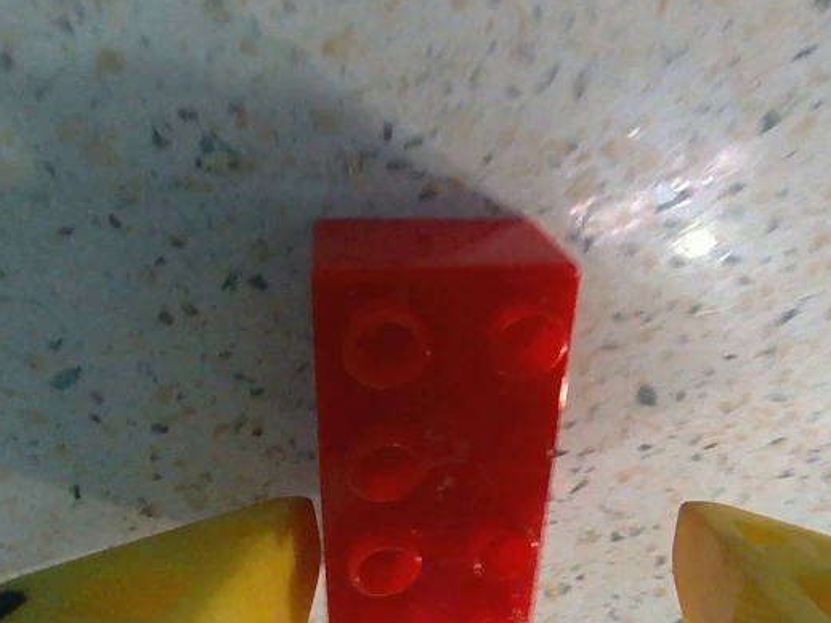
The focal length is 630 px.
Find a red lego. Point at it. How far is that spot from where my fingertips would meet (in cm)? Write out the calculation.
Where the fingertips would meet: pixel (494, 533), depth ~ 9.3 cm
Red lego: pixel (438, 450), depth ~ 7.9 cm
Forward = object depth - fingertip depth = 7.9 - 9.3 = -1.4 cm
Right of the fingertips ~ -0.7 cm
Down from the fingertips ~ -1.6 cm
Straight-line distance = sqrt(forward**2 + right**2 + down**2) = sqrt((-1.4)**2 + (-0.7)**2 + (-1.6)**2) = 2.2 cm
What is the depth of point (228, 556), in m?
0.071
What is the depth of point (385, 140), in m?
0.082
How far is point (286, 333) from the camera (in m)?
0.090
